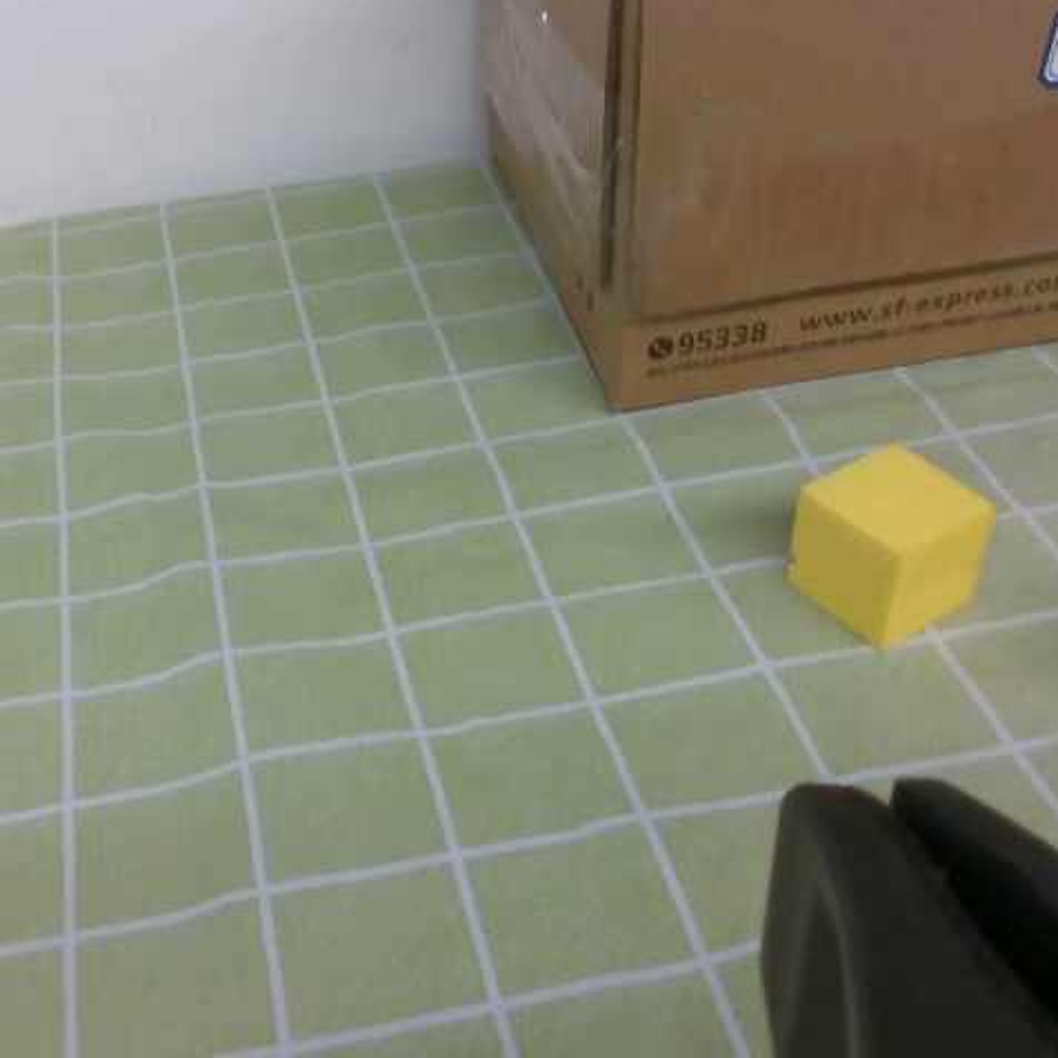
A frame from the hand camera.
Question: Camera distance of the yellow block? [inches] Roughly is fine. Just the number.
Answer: 14

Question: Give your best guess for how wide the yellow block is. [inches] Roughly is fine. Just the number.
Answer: 2

